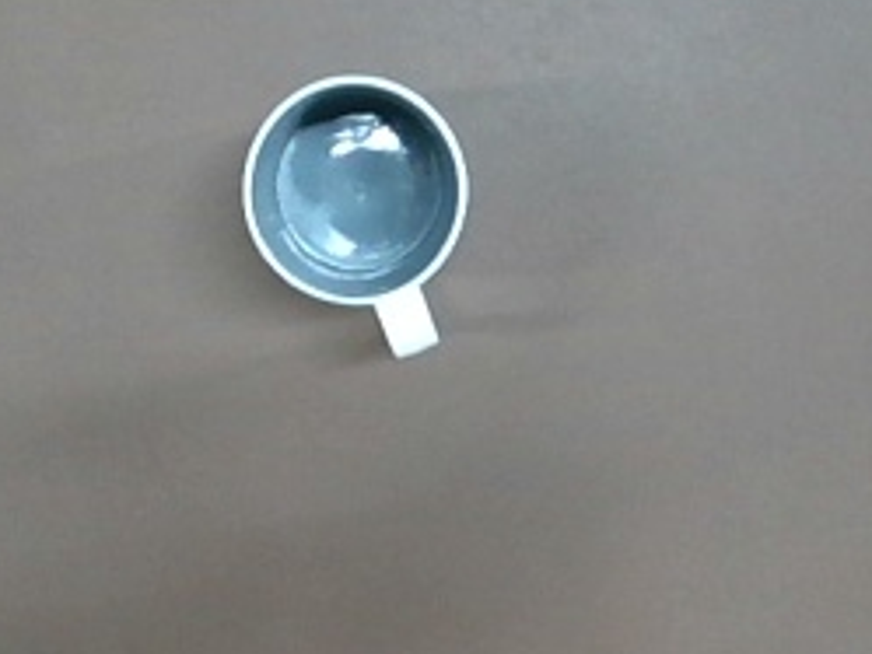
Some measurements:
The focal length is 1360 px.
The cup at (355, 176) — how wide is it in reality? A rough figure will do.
Best guess: 9cm.
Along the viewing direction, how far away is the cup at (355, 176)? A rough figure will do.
About 57cm.
